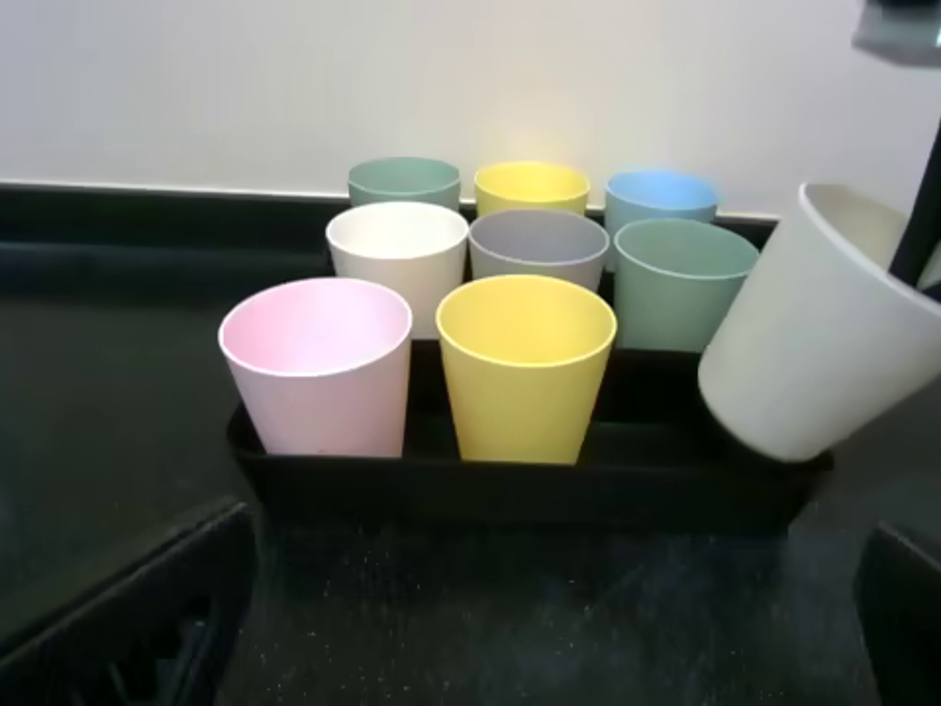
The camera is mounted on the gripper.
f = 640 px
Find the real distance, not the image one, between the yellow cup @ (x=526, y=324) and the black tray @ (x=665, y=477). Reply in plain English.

Roughly 9.7 cm in a straight line.

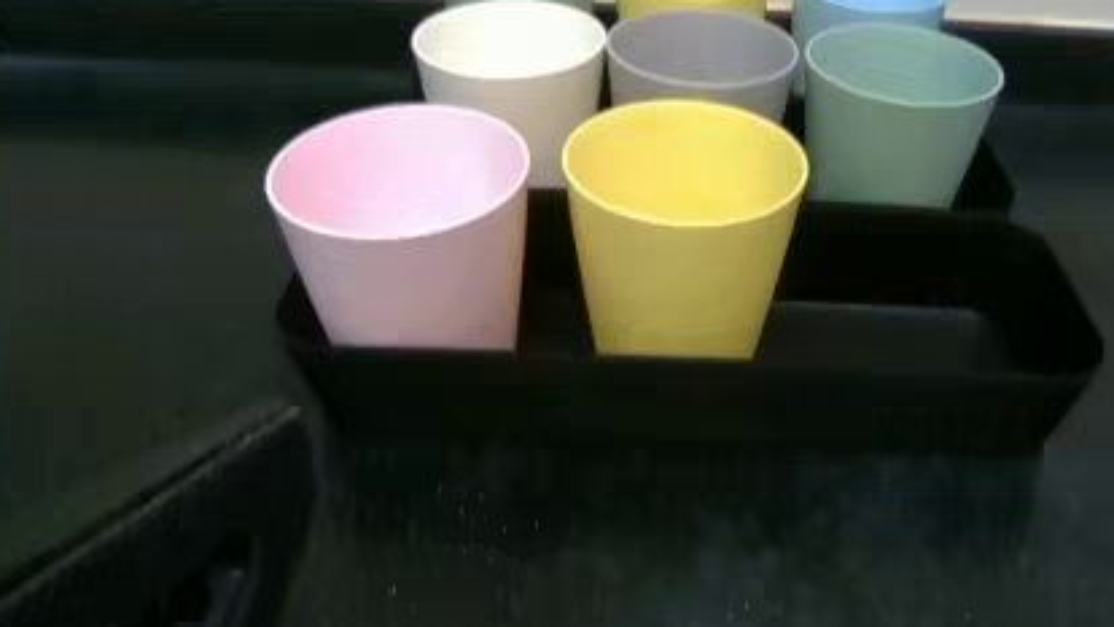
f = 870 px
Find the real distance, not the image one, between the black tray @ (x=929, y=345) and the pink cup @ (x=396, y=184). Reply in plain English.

Roughly 20.9 cm in a straight line.

